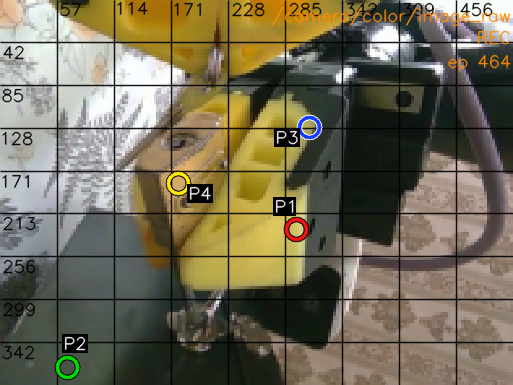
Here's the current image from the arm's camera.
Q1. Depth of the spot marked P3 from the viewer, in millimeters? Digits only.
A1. 125

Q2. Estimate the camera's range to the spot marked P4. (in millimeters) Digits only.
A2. 99

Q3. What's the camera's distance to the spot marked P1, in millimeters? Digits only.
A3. 115

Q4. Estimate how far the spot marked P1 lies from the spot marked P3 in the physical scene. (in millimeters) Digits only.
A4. 31

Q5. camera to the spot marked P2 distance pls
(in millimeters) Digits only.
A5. 112

